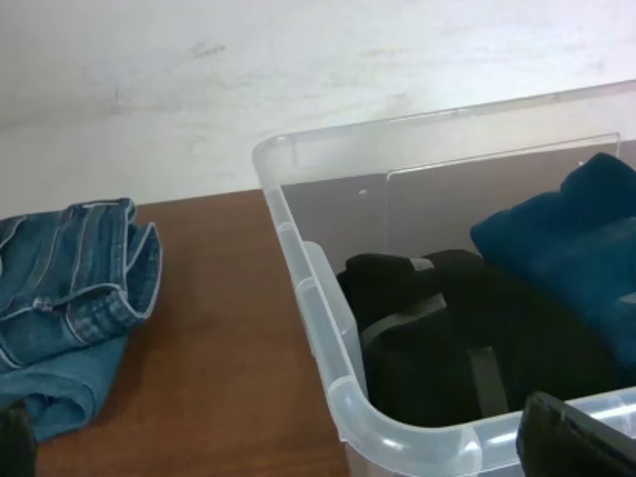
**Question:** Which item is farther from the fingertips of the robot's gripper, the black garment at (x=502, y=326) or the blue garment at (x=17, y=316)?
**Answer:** the blue garment

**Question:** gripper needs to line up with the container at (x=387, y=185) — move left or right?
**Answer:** right

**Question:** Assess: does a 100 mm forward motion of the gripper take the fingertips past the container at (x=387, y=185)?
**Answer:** no

